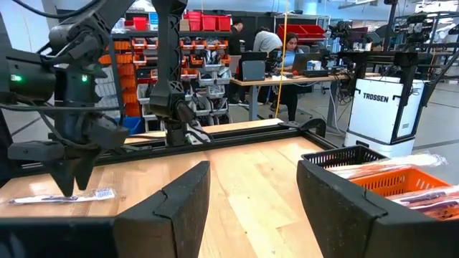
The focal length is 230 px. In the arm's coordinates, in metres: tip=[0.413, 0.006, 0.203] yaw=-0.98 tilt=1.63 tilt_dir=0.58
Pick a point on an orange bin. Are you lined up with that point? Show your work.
Orange bin: pixel (404, 180)
Going straight down, the gripper lands: below the image
Offset right in the image ≈ 0.282 m
Offset up in the image ≈ 0.252 m
Image right, in the arm's axes = (cos(yaw), sin(yaw)) = (cos(-0.98), sin(-0.98)) = (0.557, -0.830)
Image up, in the arm's axes = (-sin(yaw), cos(yaw)) = (0.830, 0.557)
Move = offset right · image right + offset up · image up = 0.282 · (0.557, -0.830) + 0.252 · (0.830, 0.557) = (0.366, -0.094) m
Goal = tip + move = (0.413, 0.006) + (0.366, -0.094) = (0.779, -0.088) m
Length of the move = √(0.366² + (-0.094)²) = 0.378 m
Lined up (within 0.02 m)? 0.378 ≥ 0.02, so no
